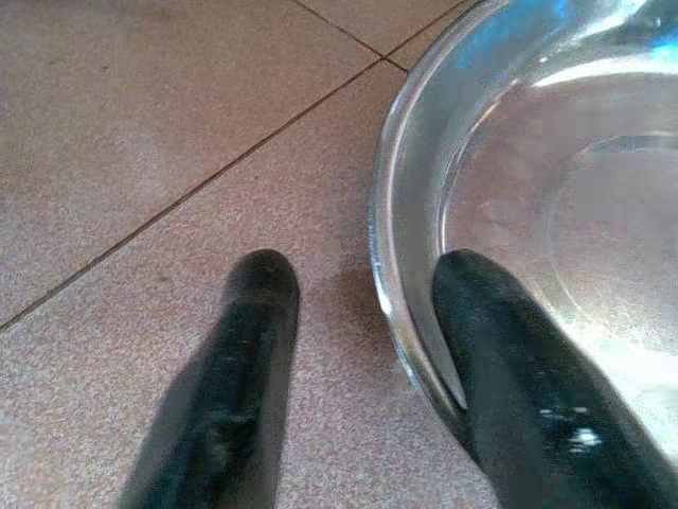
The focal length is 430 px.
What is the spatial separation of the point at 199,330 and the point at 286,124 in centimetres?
8.3

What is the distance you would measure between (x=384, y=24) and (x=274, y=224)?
4.84 inches

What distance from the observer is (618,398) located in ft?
0.197

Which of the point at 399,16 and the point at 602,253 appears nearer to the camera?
the point at 602,253

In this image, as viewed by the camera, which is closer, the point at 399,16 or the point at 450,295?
the point at 450,295

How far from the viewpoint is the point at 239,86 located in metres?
0.163

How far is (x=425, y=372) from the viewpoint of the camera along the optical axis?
0.092 metres

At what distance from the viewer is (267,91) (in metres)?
0.164

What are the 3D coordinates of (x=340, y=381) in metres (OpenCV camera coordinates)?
(0.000, 0.034, 0.114)

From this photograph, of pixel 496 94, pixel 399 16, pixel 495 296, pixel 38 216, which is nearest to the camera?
pixel 495 296

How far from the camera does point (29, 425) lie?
0.324 feet

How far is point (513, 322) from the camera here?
2.75 inches

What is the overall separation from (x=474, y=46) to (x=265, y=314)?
10.9cm

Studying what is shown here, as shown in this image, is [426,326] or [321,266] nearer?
[426,326]

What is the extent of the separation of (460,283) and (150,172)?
106mm

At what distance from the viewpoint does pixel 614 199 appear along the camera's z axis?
0.455 ft

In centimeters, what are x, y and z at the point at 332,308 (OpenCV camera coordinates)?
(-0.3, 1.6, 12.3)

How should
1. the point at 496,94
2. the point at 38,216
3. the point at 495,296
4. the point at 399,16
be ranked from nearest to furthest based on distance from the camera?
the point at 495,296 < the point at 38,216 < the point at 496,94 < the point at 399,16

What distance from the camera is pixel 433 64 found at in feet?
0.400

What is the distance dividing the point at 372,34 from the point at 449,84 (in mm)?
80

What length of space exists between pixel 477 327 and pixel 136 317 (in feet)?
0.293

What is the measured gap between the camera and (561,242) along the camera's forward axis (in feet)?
0.430

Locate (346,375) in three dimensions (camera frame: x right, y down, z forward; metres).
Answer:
(0.002, 0.033, 0.114)
